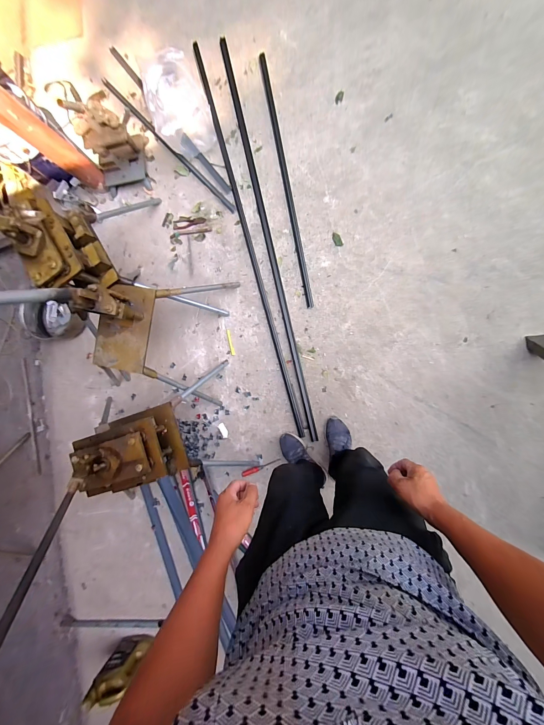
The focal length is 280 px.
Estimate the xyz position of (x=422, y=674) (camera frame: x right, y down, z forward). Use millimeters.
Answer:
(102, 212, 191)

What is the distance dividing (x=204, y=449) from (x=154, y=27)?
208.4cm

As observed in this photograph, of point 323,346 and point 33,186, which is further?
point 33,186

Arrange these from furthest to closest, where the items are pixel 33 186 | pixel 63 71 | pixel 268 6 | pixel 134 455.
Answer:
pixel 33 186 → pixel 63 71 → pixel 268 6 → pixel 134 455

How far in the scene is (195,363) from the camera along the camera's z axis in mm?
1388

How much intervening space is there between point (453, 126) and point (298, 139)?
634mm

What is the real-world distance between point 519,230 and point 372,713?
148.2 centimetres

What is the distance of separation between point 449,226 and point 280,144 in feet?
2.710

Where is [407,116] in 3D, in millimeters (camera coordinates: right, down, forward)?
(567, -1030, 1179)

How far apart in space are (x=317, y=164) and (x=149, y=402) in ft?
4.459

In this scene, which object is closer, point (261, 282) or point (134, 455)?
point (134, 455)

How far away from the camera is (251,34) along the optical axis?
130.1cm

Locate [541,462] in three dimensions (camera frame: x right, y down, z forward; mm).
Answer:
(1094, 406, 1147)

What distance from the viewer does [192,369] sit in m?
1.386

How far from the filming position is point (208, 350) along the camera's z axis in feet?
4.504

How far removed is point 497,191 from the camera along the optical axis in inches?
44.75

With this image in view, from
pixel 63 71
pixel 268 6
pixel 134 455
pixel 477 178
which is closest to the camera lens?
pixel 134 455

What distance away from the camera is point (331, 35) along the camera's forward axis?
3.968ft

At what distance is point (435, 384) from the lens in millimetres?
1208

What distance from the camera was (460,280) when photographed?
1141mm

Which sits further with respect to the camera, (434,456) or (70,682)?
(70,682)

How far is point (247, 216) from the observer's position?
1325 mm

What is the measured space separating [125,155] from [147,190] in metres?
0.159
